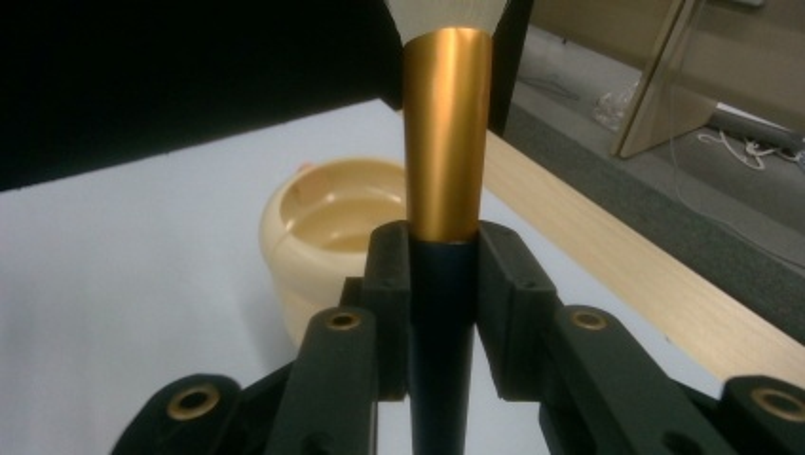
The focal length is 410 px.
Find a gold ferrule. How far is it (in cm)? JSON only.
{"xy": [449, 55], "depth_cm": 7.8}
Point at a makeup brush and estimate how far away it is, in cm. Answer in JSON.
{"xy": [439, 169], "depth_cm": 8.3}
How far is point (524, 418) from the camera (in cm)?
23.4
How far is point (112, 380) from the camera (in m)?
0.25
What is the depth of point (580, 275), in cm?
31.2
